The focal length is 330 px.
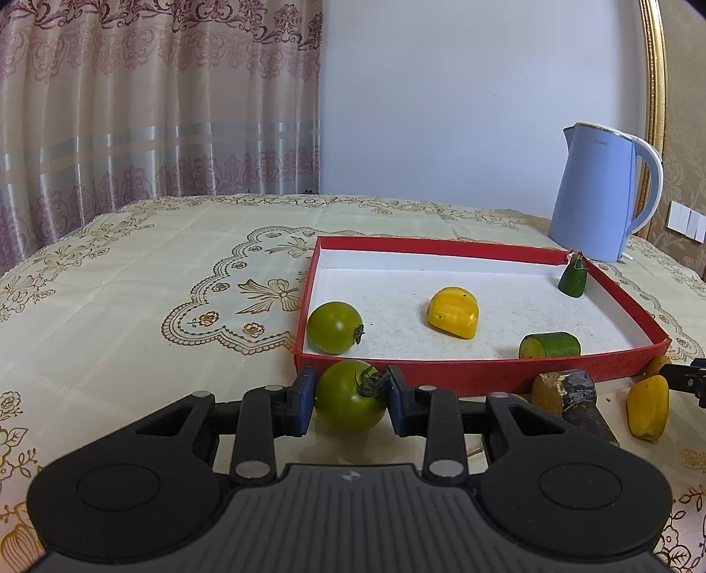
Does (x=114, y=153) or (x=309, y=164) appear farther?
(x=309, y=164)

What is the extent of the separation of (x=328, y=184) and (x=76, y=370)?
1305 millimetres

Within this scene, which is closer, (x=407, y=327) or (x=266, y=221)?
(x=407, y=327)

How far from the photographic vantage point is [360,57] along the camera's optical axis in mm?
1062

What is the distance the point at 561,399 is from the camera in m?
0.148

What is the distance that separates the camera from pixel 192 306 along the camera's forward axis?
0.884ft

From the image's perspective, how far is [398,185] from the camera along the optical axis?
1246mm

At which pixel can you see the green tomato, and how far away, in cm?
[349, 395], 12.9 cm

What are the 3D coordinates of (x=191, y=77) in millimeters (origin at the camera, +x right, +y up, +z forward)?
(-478, 645, 750)

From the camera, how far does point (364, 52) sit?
1045mm

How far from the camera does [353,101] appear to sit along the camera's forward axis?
45.68 inches

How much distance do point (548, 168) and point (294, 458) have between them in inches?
48.81

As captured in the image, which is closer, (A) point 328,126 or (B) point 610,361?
(B) point 610,361

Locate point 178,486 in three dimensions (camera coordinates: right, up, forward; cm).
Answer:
(-3.3, -3.8, 5.0)

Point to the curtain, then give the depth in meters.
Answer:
(155, 102), 0.669 meters

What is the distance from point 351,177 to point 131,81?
36.49 inches

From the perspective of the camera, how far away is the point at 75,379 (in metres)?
0.170

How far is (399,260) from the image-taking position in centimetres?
34.1

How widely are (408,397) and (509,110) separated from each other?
47.39 inches
